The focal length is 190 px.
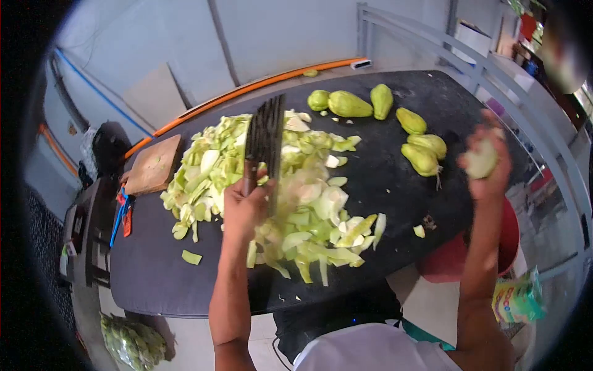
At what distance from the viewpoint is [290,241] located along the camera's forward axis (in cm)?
37.0

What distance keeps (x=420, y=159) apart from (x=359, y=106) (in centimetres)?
24.5

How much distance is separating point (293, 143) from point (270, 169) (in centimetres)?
17.3

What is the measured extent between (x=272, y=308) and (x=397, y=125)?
24.83 inches

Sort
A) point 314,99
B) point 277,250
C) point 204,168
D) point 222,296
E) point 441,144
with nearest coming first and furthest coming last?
point 222,296 → point 277,250 → point 441,144 → point 204,168 → point 314,99

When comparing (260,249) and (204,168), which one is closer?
(260,249)

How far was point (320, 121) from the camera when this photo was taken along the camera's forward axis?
1.948 feet

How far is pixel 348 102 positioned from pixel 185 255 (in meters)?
0.619

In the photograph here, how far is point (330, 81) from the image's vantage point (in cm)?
74.3

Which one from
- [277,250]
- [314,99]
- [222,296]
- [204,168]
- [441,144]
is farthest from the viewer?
[314,99]

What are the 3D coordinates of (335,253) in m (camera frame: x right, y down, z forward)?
(0.042, 0.155, 0.355)

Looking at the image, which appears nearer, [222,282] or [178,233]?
[222,282]

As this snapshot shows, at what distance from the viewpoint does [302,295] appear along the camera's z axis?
0.322m

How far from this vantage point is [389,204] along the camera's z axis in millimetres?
422

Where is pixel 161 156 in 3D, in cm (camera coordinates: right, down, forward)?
(-57.6, -7.1, 54.4)

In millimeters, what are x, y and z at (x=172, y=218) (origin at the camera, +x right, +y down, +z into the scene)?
(-410, 125, 426)

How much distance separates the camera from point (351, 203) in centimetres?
41.8

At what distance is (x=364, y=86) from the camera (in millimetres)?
738

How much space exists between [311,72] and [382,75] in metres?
1.016

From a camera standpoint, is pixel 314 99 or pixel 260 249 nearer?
pixel 260 249

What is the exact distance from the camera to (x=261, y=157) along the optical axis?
304mm

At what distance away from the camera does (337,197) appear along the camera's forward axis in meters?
0.411

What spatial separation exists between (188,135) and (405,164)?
0.787 meters
